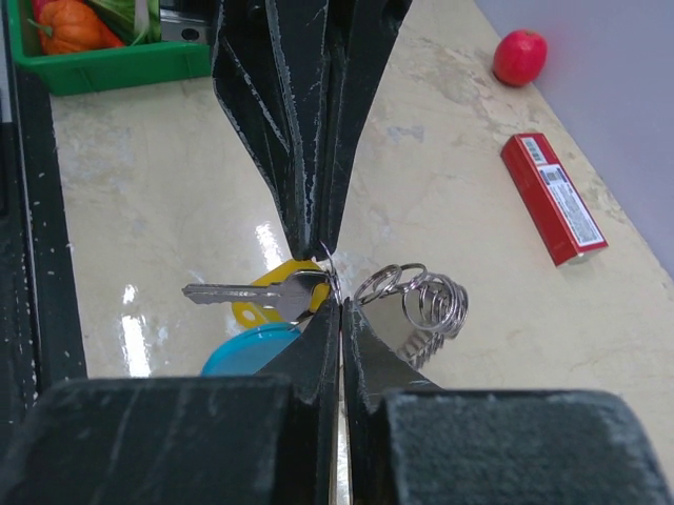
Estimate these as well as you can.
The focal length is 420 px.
In this image, the depth of the red box at x=553, y=197 is roughly 20.6 inches.
The distance separating point x=628, y=319 and the red box at x=553, y=197 is roughly 7.0 inches.
The vector from point x=621, y=392 to point x=614, y=210 has a length of 10.3 inches.
Measured point to point, point x=558, y=351 and point x=39, y=222 are 23.7 inches apart.
The camera is separated from point x=229, y=89 by 6.2 inches.
In camera coordinates, point x=621, y=392 has a depth of 18.5 inches.
